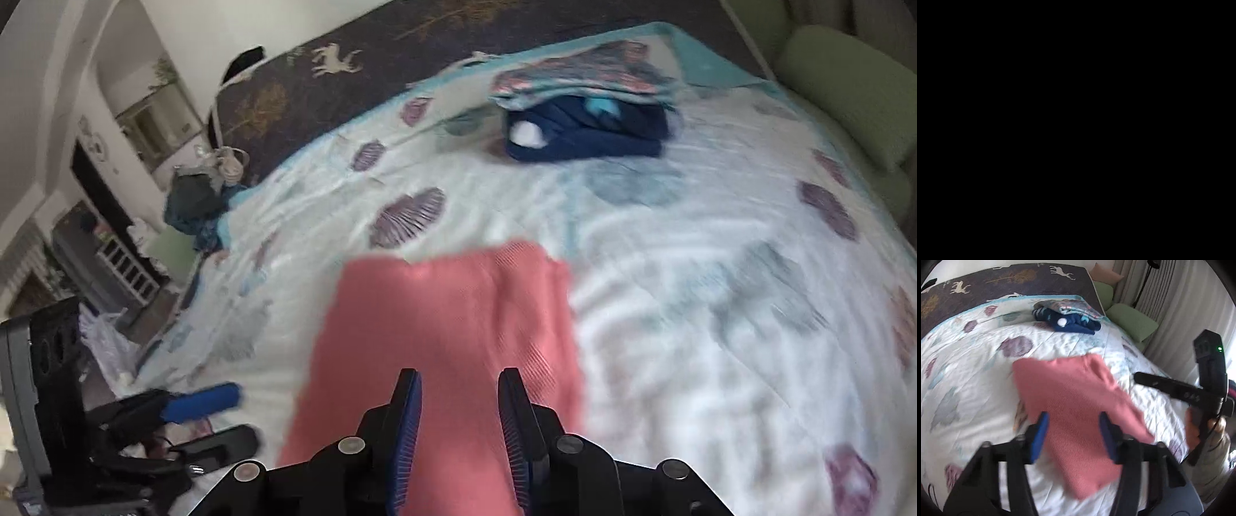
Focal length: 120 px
d(the bed at x=980, y=378, the point at x=1073, y=405) = 22.3 cm
far object the point at x=1021, y=421 vs the bed at x=980, y=378 = the bed at x=980, y=378
the point at x=1073, y=405 distance from viewpoint = 19.1 cm
distant one of the point at x=1031, y=437, the point at x=1088, y=416 = the point at x=1088, y=416
the point at x=1125, y=421 depth estimate = 19.8 cm
the point at x=1034, y=443 observed depth = 7.3 cm
the point at x=1122, y=310 z distance from camera = 99.5 cm
